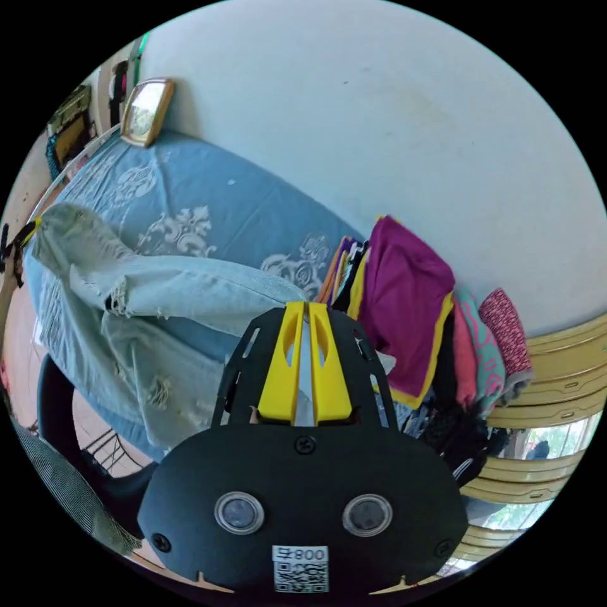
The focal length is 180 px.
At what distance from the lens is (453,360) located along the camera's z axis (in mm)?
594

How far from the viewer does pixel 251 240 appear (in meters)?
0.64

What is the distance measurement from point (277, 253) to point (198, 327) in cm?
39.4

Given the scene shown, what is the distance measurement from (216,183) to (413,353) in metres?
1.00

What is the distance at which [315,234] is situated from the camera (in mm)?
734

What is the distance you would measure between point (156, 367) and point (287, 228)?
706mm

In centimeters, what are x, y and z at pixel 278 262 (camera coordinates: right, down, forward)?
(-11.1, -17.9, 66.1)

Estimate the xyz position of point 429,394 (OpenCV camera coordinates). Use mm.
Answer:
(520, 364, 599)

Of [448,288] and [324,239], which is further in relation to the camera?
[324,239]

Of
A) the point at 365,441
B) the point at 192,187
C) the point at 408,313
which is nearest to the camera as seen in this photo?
the point at 365,441

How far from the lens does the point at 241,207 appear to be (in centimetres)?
64.5

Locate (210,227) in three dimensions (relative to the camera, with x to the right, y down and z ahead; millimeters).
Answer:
(-382, -320, 595)

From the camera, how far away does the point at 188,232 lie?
22.25 inches

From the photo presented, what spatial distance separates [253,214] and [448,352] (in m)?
1.02

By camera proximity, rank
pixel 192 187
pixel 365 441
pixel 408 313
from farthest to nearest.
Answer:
pixel 192 187, pixel 408 313, pixel 365 441

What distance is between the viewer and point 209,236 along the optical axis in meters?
0.59

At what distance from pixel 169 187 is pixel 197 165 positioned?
18.5cm

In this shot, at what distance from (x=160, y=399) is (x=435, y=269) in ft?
3.20

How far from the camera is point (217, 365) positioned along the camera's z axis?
0.53 meters

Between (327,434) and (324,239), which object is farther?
(324,239)

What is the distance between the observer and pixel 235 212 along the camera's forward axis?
634mm

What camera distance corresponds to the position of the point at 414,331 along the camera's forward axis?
0.43 metres

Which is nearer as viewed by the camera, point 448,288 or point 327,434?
point 327,434
